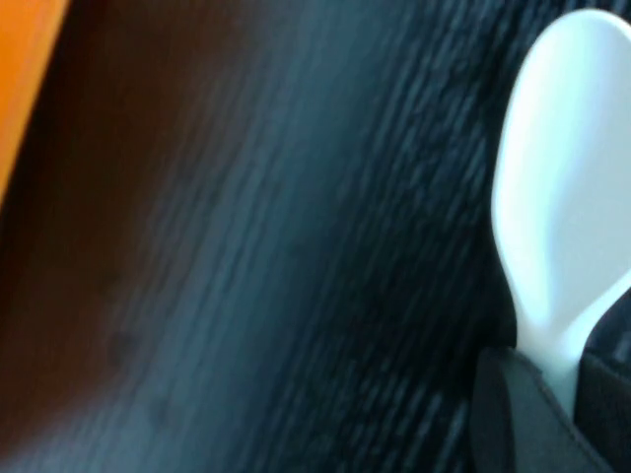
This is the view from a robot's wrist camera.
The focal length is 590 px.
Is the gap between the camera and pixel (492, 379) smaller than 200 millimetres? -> Yes.
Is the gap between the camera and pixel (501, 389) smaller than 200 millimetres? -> Yes.
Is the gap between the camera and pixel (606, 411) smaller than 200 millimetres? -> Yes.
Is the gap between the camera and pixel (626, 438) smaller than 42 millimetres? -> No.
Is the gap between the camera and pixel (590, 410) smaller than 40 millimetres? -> No.
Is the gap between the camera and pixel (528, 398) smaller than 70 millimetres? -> No.
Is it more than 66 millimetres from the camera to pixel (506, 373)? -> Yes.
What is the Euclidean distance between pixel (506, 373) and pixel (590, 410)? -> Around 19 millimetres, point to point.
